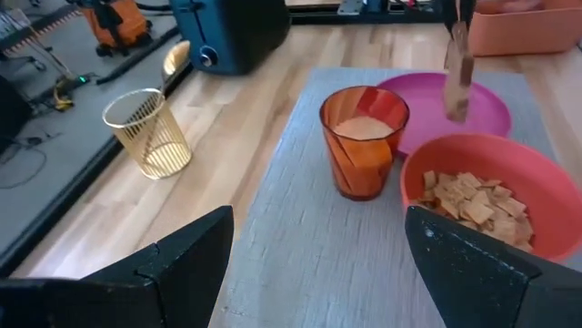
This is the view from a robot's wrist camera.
4 centimetres of clearance, enough for the orange-tinted cup at column 360, row 158? -> No.
What distance separates the orange-tinted cup at column 360, row 158 from the camera, in cm? Roughly is fine. Leave out the unit. -> 29
Measure the orange-tinted cup at column 360, row 158 for me, longest side. Measure in cm. Roughly is fine. Leave out the unit. -> 12
